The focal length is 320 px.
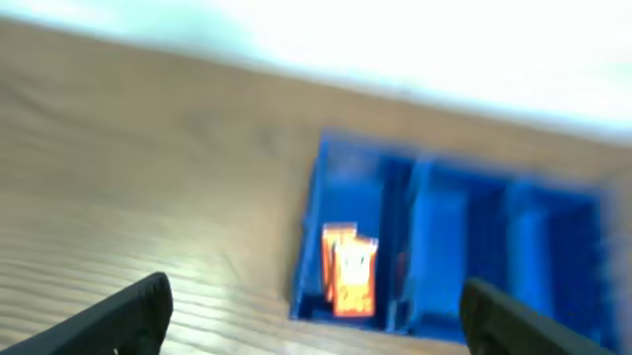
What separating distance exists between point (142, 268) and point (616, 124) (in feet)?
1.937

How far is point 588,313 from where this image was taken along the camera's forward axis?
30.5 cm

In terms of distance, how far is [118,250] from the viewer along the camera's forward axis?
1.066 ft

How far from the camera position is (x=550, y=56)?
311mm

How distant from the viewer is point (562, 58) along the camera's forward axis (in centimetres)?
31.2

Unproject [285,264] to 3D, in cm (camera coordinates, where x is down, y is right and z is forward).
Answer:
(9.3, -2.5, 34.5)

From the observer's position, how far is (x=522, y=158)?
437mm

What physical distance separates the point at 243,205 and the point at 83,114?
0.699 feet

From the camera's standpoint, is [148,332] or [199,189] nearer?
[148,332]

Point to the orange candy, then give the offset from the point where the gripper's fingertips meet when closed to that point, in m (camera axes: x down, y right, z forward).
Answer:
(348, 271), offset (0.053, 0.037, 0.207)

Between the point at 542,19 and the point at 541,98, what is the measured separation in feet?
0.427

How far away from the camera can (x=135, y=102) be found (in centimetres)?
37.9

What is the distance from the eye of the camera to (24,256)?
0.311 meters

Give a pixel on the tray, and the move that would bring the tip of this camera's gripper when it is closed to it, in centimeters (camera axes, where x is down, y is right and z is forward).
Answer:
(410,237), offset (1.9, 9.3, 19.8)

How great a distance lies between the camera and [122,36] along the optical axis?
1.282 ft

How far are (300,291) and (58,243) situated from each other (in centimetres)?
25.0

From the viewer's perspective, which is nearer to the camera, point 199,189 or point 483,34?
point 483,34

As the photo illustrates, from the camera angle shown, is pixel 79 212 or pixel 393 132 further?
pixel 393 132

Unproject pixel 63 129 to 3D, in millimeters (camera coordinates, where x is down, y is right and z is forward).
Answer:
(-55, -276, 356)
